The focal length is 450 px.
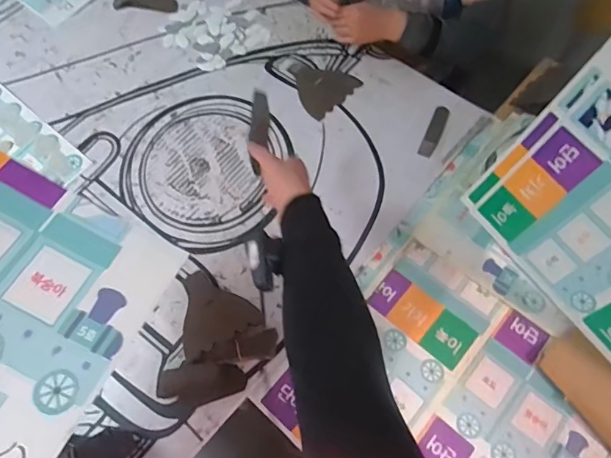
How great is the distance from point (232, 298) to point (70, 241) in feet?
1.331

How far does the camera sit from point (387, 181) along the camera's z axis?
97.0 centimetres

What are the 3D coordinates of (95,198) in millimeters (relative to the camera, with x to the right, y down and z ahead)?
(-453, -66, 944)

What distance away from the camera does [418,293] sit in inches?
34.56

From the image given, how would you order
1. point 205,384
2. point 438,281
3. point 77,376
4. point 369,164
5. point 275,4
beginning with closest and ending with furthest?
point 77,376, point 205,384, point 438,281, point 369,164, point 275,4

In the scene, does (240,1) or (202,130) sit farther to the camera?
(240,1)

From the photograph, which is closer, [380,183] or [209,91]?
[380,183]

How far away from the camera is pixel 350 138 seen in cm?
102.3

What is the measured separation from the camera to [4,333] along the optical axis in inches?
16.69

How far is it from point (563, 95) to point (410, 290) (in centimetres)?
42.3

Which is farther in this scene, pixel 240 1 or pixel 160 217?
pixel 240 1

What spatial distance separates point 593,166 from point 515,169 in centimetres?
12.8

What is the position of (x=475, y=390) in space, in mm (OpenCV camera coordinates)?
(301, 287, 816)

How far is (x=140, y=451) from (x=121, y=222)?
473 mm

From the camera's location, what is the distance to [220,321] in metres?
0.825

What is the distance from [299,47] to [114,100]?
0.479 m

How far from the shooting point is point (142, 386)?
0.793 meters

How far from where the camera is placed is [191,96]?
1063 mm

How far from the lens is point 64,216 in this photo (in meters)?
0.482

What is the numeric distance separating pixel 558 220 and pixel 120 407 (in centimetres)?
85.6

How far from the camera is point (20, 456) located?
1.262ft

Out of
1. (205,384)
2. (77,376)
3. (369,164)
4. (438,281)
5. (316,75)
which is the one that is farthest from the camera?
(316,75)

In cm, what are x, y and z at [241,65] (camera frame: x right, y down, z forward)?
(-16.1, -40.8, 111.1)
